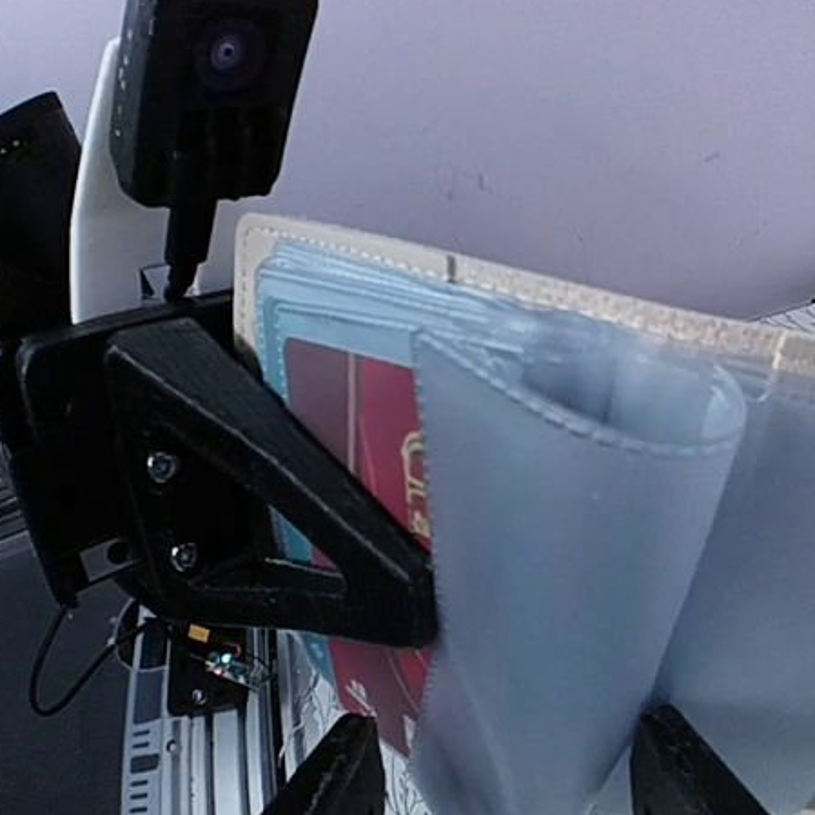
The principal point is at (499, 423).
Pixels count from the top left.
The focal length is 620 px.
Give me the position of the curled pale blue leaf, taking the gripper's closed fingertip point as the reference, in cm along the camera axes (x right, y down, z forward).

(0.5, -3.3, -2.5)

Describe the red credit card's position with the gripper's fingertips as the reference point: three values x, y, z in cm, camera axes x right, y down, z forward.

(-2.0, -4.6, -0.5)

